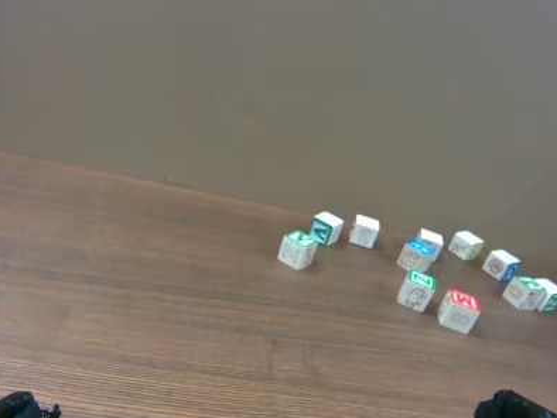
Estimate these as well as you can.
### Does the pale wooden cube located at (458, 308) come in narrower than 7.9 cm?
Yes.

### Imagine someone sliding the pale wooden cube located at (458, 308) over to the small wooden cube located at (298, 245). Right or left, in the image?
Left.

### Compared to the pale wooden cube located at (458, 308), which way vertically is the small wooden cube located at (298, 245) in the image, down or up?
Up.

